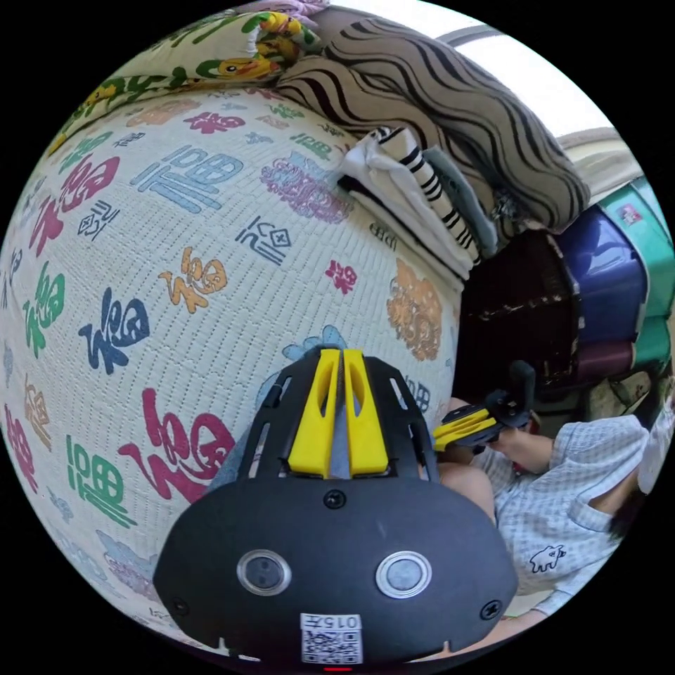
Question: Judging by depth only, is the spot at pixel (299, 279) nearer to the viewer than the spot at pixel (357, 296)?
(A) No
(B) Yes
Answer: B

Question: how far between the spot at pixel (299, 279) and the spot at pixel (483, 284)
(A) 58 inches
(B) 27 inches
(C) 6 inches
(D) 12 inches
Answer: B

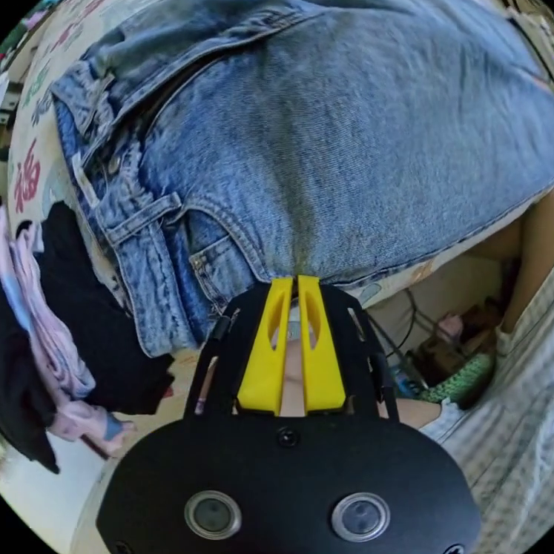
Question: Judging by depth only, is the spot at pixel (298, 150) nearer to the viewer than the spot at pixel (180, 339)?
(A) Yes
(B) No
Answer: A

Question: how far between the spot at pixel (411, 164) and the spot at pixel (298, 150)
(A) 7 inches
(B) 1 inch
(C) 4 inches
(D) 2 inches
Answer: C

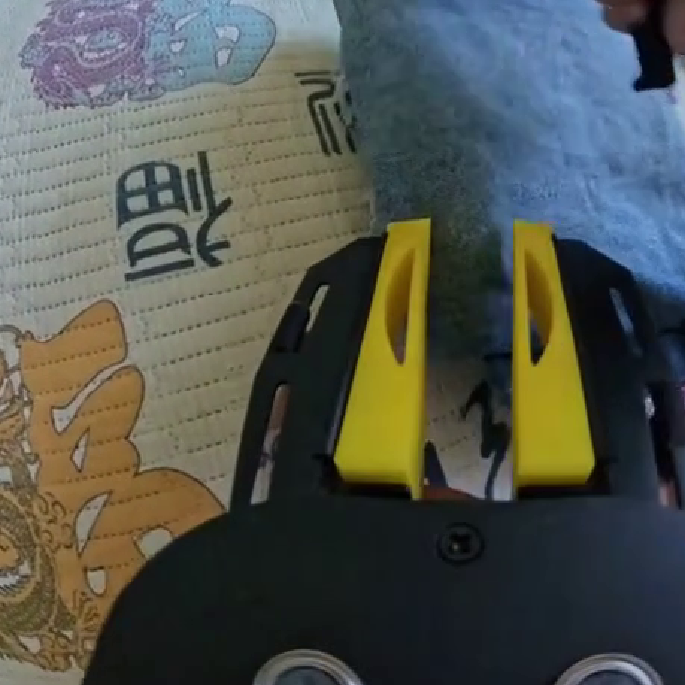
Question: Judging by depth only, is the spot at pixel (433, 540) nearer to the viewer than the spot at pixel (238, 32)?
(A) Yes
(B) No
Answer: A

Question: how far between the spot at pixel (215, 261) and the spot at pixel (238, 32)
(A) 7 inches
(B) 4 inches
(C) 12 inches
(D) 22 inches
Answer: A

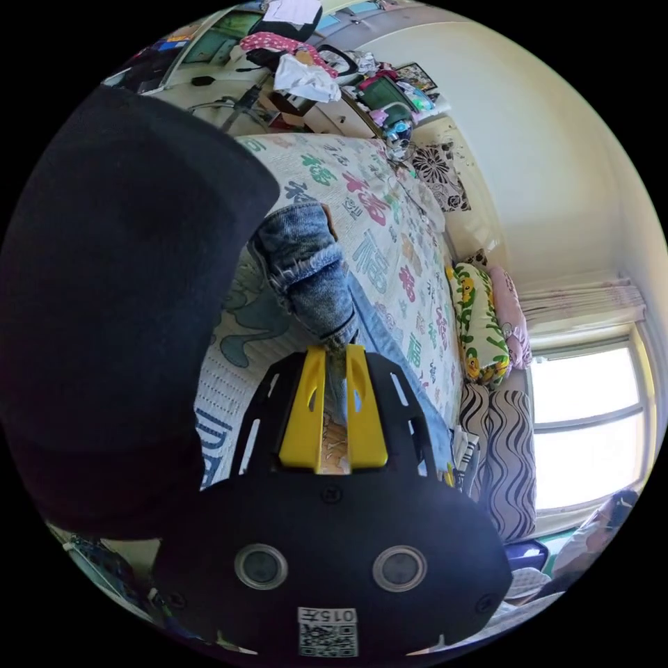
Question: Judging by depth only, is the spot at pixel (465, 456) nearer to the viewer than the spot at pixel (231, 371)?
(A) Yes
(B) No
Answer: B

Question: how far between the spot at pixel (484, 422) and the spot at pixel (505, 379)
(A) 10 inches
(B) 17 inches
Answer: B

